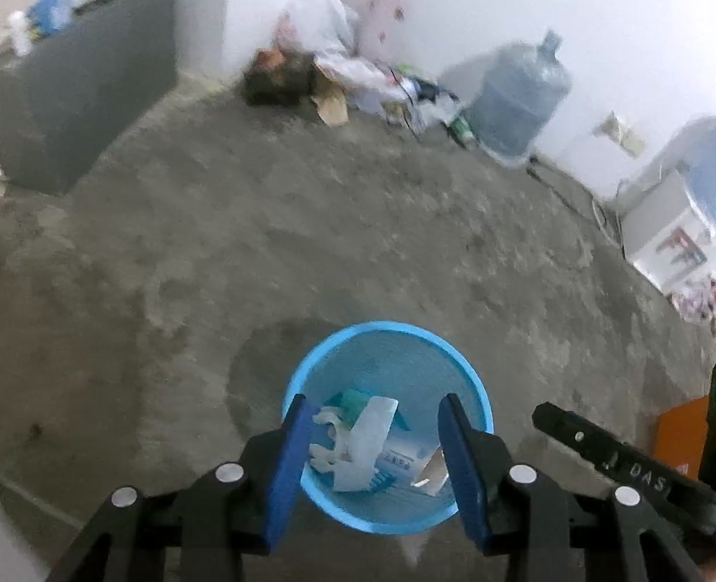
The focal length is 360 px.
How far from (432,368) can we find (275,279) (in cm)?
35.2

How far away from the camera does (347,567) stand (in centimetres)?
44.8

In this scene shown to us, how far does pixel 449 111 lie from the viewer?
1005 mm

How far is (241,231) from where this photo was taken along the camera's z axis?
0.71 meters

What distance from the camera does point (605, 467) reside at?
125 millimetres

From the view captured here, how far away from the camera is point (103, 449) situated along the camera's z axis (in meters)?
0.45

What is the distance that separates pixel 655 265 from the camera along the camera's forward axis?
3.217 ft

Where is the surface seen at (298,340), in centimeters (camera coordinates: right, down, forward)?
(-10.3, 8.5, 62.5)

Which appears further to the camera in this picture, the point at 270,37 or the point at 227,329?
the point at 270,37

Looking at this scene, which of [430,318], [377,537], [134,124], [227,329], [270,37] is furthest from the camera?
[270,37]

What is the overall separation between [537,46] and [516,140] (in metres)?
0.34

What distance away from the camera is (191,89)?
3.080ft

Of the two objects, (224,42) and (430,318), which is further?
(224,42)

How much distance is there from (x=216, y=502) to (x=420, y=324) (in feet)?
2.11

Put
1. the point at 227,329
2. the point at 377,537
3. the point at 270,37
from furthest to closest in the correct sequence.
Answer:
the point at 270,37 → the point at 227,329 → the point at 377,537

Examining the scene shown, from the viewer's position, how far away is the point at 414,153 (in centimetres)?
96.7

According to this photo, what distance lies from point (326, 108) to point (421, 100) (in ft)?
0.95

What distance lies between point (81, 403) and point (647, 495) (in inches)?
28.45

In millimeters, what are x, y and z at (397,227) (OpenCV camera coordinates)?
(88, -143, 805)

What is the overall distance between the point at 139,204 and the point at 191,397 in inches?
18.08

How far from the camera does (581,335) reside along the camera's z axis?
78.8cm

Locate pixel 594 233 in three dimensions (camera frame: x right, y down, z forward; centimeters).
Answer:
(79.9, -21.3, 103.8)
